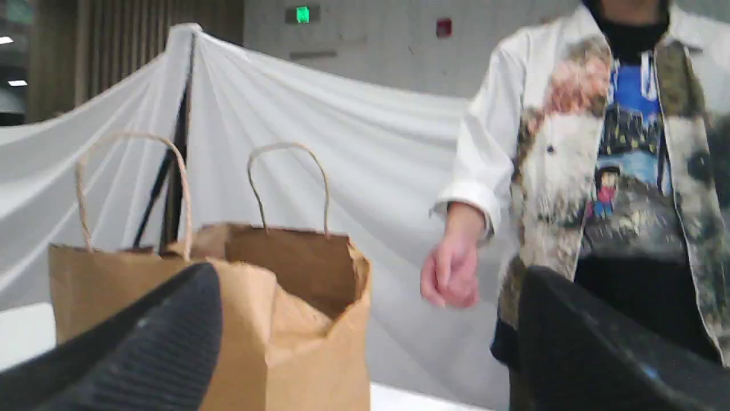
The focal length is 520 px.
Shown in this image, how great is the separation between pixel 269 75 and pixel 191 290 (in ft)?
5.218

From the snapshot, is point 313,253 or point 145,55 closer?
point 313,253

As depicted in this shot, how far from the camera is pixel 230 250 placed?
0.526m

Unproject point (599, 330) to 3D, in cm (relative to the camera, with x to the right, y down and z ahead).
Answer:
(3.8, 2.6, 8.6)

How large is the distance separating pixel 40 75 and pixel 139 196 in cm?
244.9

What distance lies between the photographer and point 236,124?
5.566ft

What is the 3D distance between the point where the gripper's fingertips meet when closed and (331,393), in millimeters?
264

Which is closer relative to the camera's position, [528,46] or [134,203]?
[528,46]

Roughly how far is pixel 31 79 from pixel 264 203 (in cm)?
292.4

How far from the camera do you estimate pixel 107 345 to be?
79mm

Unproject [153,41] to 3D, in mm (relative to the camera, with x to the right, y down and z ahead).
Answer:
(-1754, -1082, 4227)

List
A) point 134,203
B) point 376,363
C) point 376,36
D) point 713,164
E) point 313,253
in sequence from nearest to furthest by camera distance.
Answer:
point 313,253, point 713,164, point 376,363, point 134,203, point 376,36

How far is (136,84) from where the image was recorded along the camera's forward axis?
1942 mm

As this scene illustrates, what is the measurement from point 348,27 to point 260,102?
9.247 feet

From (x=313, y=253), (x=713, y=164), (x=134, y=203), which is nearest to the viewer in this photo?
(x=313, y=253)

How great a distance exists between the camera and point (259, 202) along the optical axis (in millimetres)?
1581

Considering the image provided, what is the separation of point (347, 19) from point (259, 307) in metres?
4.195

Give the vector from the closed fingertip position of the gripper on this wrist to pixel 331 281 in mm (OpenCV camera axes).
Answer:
(-36, 69, 361)

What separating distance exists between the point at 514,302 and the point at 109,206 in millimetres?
1580

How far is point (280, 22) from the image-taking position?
4.611 m

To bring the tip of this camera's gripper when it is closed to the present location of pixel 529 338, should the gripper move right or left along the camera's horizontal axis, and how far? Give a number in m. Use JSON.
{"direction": "right", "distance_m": 0.035}

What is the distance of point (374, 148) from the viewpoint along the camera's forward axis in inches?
56.54

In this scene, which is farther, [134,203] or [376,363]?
[134,203]

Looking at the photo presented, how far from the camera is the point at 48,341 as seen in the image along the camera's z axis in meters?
0.911

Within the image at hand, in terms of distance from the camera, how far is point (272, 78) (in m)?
1.626

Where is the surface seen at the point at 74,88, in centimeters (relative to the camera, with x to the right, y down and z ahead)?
(-213.9, -62.5, 378.7)

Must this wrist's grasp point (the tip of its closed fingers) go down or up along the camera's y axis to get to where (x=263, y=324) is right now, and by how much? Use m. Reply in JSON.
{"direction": "down", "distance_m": 0.060}
